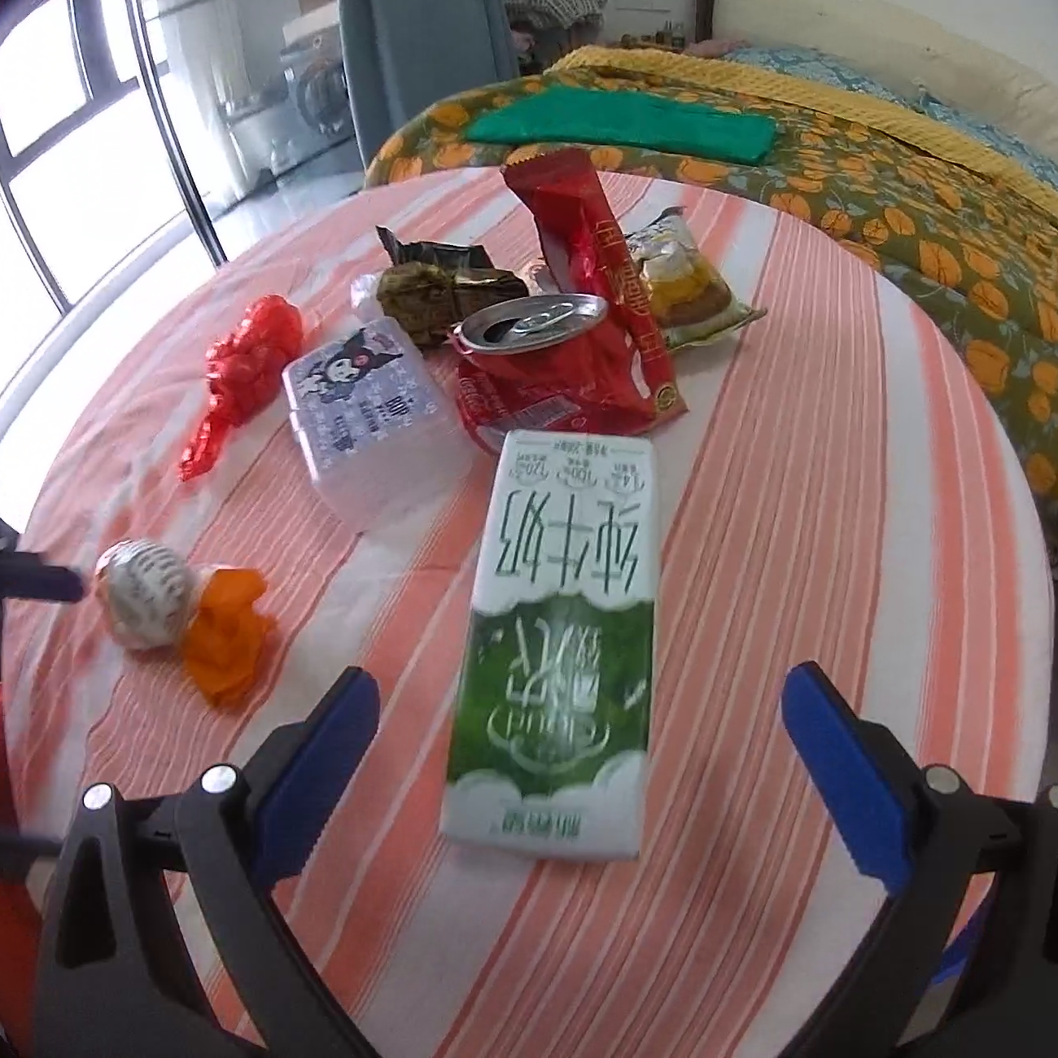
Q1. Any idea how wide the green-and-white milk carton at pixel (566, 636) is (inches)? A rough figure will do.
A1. roughly 2 inches

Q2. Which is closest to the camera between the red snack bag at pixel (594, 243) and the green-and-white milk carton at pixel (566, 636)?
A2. the green-and-white milk carton

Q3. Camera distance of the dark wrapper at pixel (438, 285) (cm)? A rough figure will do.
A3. roughly 20 centimeters

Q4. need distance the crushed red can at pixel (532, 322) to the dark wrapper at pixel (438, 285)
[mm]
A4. roughly 73 millimeters

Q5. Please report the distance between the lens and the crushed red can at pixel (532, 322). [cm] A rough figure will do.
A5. roughly 16 centimeters

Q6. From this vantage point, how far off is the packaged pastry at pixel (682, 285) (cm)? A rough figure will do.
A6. roughly 20 centimeters

